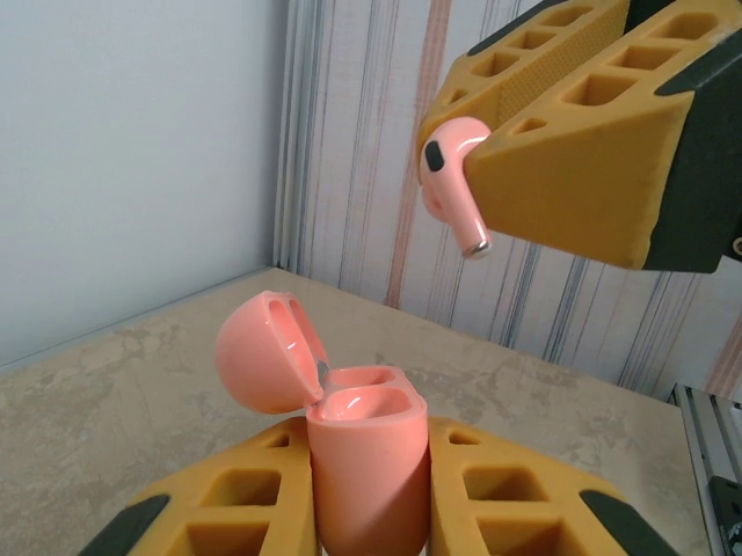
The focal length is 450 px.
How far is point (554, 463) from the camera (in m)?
0.070
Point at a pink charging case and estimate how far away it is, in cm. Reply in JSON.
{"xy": [364, 503], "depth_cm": 7.0}
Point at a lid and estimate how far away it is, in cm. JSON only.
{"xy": [271, 358], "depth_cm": 7.2}
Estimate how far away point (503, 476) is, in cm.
7.0
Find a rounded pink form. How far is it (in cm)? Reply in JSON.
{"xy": [446, 194], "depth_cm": 8.6}
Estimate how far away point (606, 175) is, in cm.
8.2
